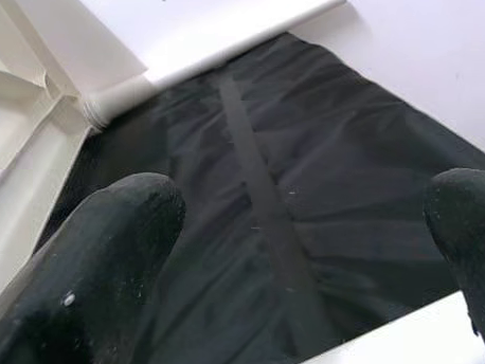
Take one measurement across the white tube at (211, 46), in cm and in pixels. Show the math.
Real span ≈ 5.7 cm
Opposite edges: (199, 23), (221, 64)
Apparent span = √((221 − 199)² + (64 − 23)²) = 47 px
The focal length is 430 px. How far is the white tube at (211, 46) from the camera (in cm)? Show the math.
Distance = focal length × real span ÷ apparent span = 430 × 5.7 ÷ 47 = 52.1 cm
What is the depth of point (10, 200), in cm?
35.0
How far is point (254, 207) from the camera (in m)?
0.27
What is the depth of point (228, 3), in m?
0.53
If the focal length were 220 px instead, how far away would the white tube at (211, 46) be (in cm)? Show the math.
Distance = focal length × real span ÷ apparent span = 220 × 5.7 ÷ 47 = 26.7 cm
